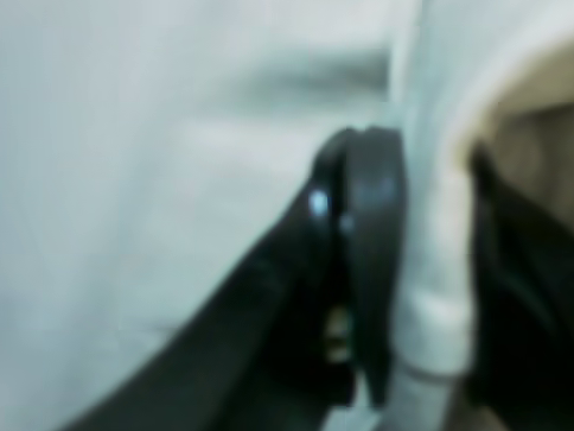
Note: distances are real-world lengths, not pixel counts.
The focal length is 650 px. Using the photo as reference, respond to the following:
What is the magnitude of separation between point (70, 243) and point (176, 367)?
138 millimetres

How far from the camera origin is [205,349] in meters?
0.074

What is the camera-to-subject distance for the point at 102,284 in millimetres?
198

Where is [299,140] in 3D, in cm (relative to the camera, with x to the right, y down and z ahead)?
(0.4, -2.0, 18.2)

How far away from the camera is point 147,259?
0.633ft

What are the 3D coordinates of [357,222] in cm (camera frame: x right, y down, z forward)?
(1.1, 0.1, 9.6)

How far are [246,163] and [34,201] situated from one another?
0.211ft

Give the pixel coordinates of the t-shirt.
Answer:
(20,96)

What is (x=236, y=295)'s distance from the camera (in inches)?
3.30

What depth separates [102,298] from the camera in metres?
0.198

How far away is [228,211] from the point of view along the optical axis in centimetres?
18.5

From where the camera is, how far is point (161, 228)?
0.192 metres

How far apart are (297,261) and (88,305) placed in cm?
12.5

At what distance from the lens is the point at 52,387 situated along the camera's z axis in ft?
0.661
